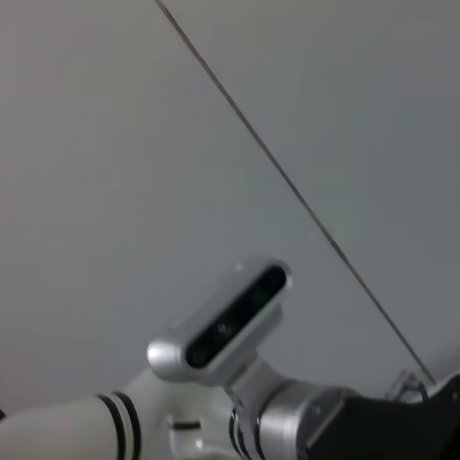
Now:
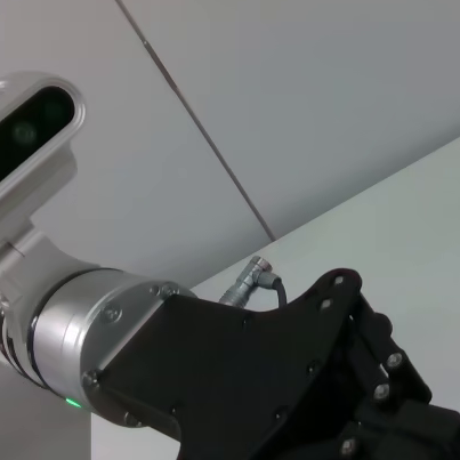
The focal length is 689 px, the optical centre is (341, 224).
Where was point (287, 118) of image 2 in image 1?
[433, 277]
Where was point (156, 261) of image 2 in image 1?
hidden
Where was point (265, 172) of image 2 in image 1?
[420, 325]
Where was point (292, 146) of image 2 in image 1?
[441, 300]
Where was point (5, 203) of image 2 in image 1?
[243, 337]
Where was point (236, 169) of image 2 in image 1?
[395, 324]
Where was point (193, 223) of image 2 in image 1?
[363, 373]
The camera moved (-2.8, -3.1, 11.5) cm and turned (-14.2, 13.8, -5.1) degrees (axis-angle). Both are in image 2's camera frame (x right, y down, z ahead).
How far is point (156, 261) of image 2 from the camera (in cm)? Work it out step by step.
Match in image 1: hidden, so can't triangulate
Estimated depth ≈ 64.8 cm
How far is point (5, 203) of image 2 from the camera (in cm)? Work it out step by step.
Match in image 1: (243, 337)
Lens distortion: small
Corrected for the turn = (243, 337) rotated by (14.2, -13.8, 5.1) degrees = (62, 149)
Parallax in x = 62 - 5 = 57 px
Pixels from centre = 62 - 341 = -279 px
Depth = (focal length · move right - pixels from centre · move ahead) / parallax = (689 · (-2.8) - (-279) · 11.5) / 57 = (-1929.2 - (-3208.5)) / 57 = 1279.3 / 57 = 22.4 cm
